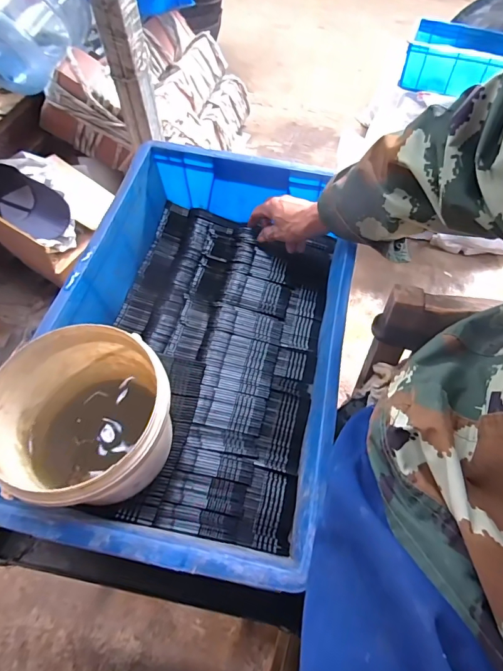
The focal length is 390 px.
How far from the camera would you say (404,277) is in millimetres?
1485

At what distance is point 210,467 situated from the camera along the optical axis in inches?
20.30

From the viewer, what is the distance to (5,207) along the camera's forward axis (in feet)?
4.160

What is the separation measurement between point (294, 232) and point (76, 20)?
58.31 inches

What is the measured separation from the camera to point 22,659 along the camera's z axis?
1.003 meters

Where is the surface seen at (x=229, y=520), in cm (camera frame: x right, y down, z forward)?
(-2.2, 20.7, 48.8)

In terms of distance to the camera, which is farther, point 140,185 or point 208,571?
point 140,185

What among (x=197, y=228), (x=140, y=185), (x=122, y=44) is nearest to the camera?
(x=140, y=185)

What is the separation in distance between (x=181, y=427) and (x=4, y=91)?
145.3 cm

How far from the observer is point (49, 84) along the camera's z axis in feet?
4.144

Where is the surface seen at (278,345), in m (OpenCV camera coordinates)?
(0.042, 0.010, 0.587)

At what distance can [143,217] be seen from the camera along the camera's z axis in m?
0.614

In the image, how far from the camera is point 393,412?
297 millimetres

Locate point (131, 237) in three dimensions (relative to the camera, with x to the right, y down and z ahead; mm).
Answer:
(-179, -153, 598)

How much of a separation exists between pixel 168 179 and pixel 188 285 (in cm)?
18.5

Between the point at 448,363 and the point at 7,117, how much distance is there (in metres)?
1.510

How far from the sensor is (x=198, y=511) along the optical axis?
49.1cm

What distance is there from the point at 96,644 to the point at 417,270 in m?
1.444

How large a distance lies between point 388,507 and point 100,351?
0.332 metres

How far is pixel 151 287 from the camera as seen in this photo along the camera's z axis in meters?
0.645

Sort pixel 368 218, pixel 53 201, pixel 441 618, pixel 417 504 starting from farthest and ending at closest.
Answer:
pixel 53 201 → pixel 368 218 → pixel 417 504 → pixel 441 618

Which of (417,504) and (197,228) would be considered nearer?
(417,504)

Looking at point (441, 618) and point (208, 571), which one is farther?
point (208, 571)
